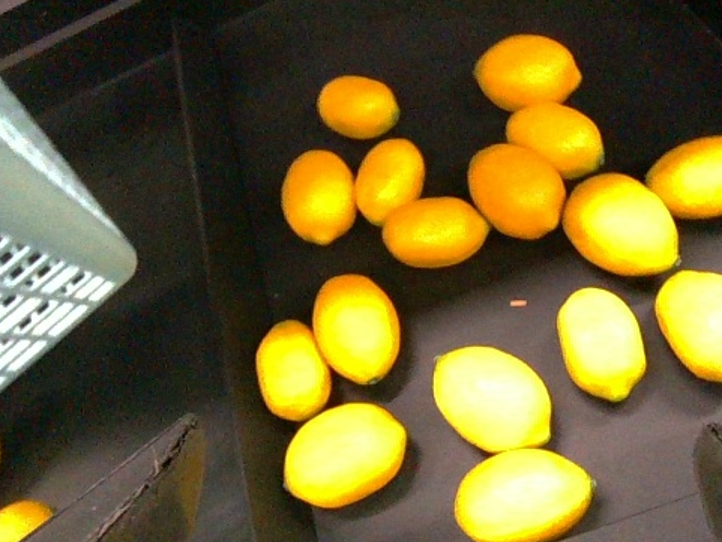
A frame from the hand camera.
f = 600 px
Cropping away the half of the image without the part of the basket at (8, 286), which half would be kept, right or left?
Left
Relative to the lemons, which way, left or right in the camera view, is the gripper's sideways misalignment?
Left
